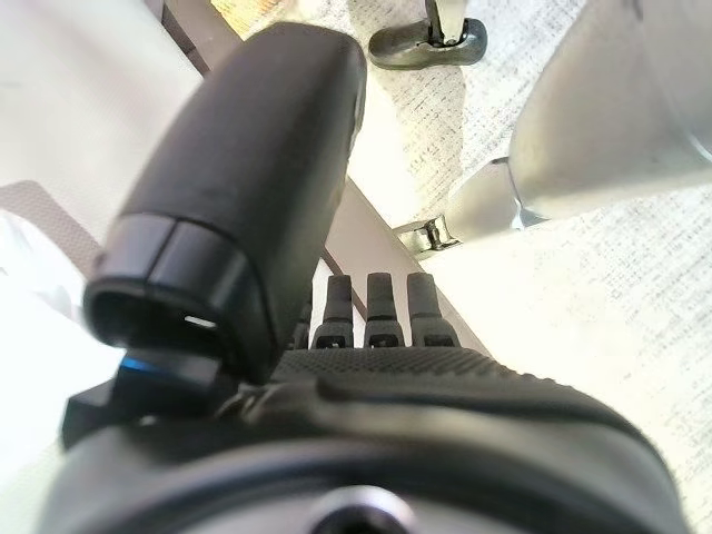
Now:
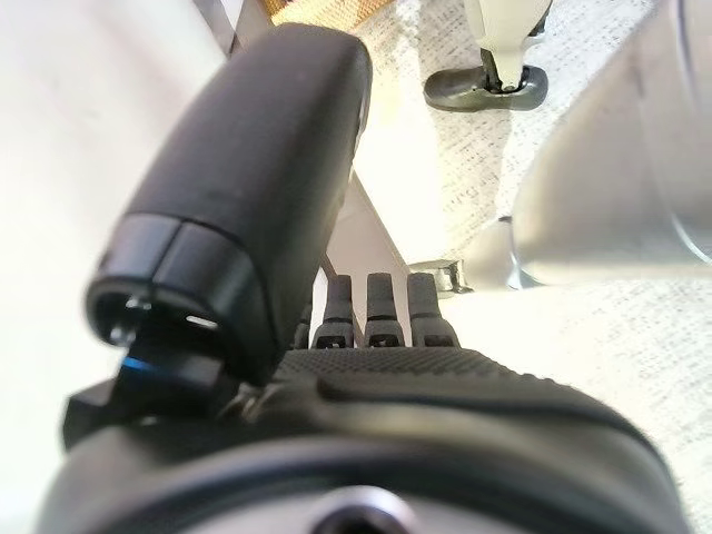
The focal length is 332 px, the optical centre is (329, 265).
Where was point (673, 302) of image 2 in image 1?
[630, 222]
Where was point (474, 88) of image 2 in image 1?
[418, 43]
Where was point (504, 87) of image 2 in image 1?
[446, 40]
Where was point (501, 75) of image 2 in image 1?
[444, 27]
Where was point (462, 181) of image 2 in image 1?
[421, 140]
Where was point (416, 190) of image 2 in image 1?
[378, 156]
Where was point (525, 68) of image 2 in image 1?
[465, 19]
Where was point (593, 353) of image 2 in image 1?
[567, 283]
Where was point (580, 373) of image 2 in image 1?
[558, 304]
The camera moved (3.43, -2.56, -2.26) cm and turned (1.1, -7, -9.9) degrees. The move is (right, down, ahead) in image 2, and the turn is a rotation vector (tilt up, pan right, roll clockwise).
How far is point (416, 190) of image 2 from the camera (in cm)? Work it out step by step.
Same point in image 1: (378, 156)
Lens distortion: small
With the camera's turn undone = (378, 156) rotated by (-1.1, 7, 9.9) degrees = (438, 174)
Disparity in x = 438 - 416 = 22 px
Pixels from centre = 438 - 329 = 109 px
Depth = (focal length × move right - pixels from centre × move ahead) / disparity = (332 × 3.43 - 109 × (-2.26)) / 22 = (1138.76 - (-246.34)) / 22 = 1385.1 / 22 = 63.0 cm
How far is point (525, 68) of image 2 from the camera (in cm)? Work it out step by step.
Same point in image 1: (465, 19)
Lens distortion: small
With the camera's turn undone = (465, 19) rotated by (-1.1, 7, 9.9) degrees = (556, 44)
Disparity in x = 556 - 525 = 31 px
Pixels from centre = 556 - 329 = 227 px
Depth = (focal length × move right - pixels from centre × move ahead) / disparity = (332 × 3.43 - 227 × (-2.26)) / 31 = (1138.76 - (-513.02)) / 31 = 1651.78 / 31 = 53.3 cm
